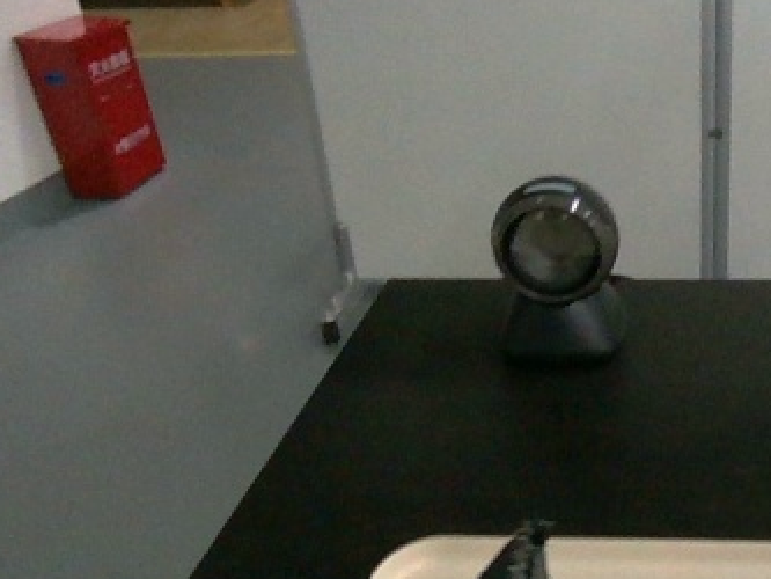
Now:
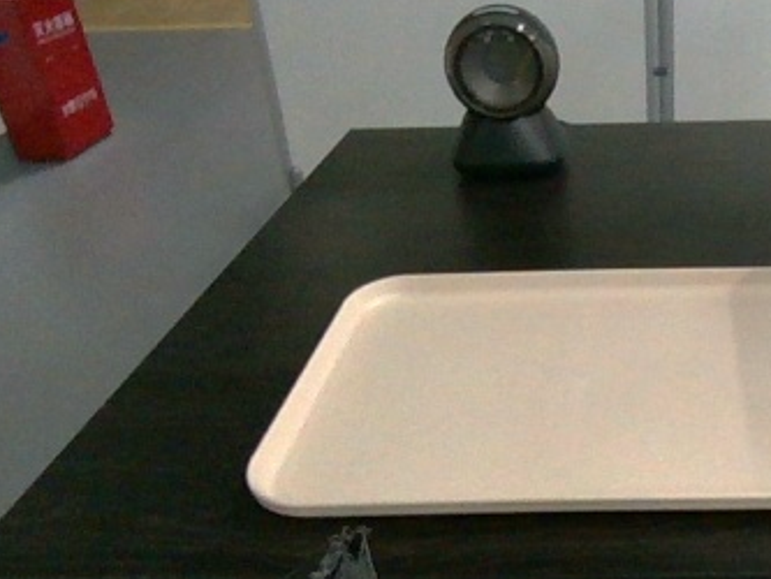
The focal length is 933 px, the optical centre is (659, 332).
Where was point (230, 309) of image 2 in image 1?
[245, 564]
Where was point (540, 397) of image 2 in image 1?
out of view
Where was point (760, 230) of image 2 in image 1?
out of view
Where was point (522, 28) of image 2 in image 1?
[576, 207]
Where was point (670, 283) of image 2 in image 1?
[745, 554]
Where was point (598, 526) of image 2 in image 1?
out of view
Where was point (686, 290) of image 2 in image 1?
[764, 565]
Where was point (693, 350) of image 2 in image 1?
out of view
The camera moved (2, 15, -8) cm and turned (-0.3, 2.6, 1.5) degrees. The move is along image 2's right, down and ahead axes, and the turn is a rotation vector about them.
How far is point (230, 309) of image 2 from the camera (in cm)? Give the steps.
Same point in image 1: (245, 564)
Lens distortion: small
Corrected for the turn = (245, 564) rotated by (0.3, -2.6, -1.5) degrees = (200, 575)
Shift in y = 575 - 309 = 266 px
Pixels from centre = 575 - 332 = 243 px
Depth = (focal length × move down - pixels from centre × move ahead) / shift = (933 × 15 - 243 × (-8)) / 266 = (13995 - (-1944)) / 266 = 15939 / 266 = 59.9 cm
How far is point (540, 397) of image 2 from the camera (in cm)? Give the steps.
Same point in image 1: out of view, so can't triangulate
Depth by eye ≈ 49.3 cm
